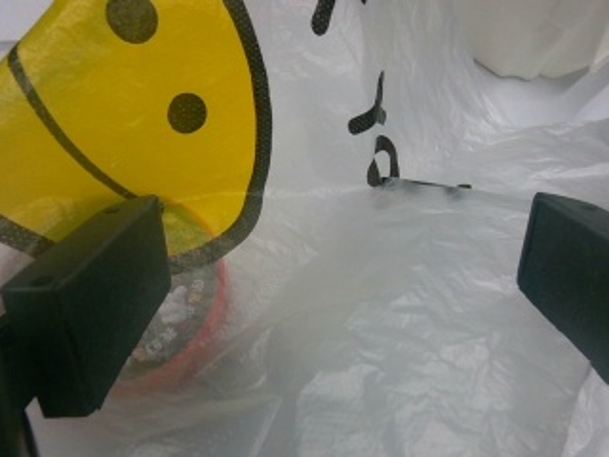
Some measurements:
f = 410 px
[request] Is pixel (556, 157) at less than 20 cm from the camera?
[reply] No.
[request] For this image, determine the depth of pixel (476, 364). [cm] Roughly is fine.
[reply] Approximately 18 cm.
[request] what is distance of pixel (136, 286) to the camera
[cm] Roughly is fine.
[reply] Approximately 8 cm.
[request] Can you tell if pixel (122, 214) is closer to the camera than pixel (314, 408)?
[reply] Yes.
[request] What's the distance to pixel (533, 437) from the camera position? [cm] Roughly is fine.
[reply] Approximately 17 cm.
[request] Pixel (550, 267) is how far from the camera? [cm] Roughly is fine.
[reply] Approximately 9 cm.
[request] What distance is there between pixel (122, 214) and pixel (550, 267)? [cm] Roughly is fine.
[reply] Approximately 9 cm.
[request] How much is the distance from pixel (556, 157) to pixel (476, 364)? [cm] Roughly is fine.
[reply] Approximately 16 cm.
